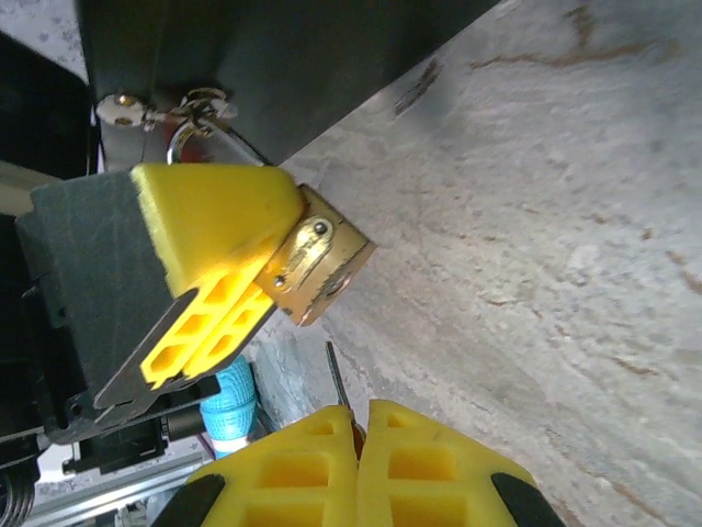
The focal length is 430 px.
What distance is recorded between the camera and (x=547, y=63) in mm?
89

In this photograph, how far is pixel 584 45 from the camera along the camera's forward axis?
0.082m

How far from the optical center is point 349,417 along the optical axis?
0.273ft

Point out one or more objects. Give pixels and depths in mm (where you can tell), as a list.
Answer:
- key [335, 377]
- hasp [127, 111]
- padlock [320, 265]: 110 mm
- table [570, 220]: 90 mm

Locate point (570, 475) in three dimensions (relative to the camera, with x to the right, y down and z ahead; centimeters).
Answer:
(5.1, 4.9, 9.8)

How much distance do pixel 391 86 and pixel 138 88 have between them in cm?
7.5

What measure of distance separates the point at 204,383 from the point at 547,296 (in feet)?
0.414

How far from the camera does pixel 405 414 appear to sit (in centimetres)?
8.4

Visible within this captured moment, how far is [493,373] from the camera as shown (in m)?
0.116

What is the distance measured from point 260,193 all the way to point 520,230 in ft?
0.211

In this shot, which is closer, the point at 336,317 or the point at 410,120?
the point at 410,120

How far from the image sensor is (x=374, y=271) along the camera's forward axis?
163 millimetres

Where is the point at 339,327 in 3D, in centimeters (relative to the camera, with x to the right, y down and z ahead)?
(-0.6, 2.9, 19.8)

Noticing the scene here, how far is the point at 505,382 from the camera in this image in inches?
4.43

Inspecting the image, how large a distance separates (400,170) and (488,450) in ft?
0.305

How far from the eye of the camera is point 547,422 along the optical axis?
102 mm

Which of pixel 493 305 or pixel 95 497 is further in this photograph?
pixel 95 497
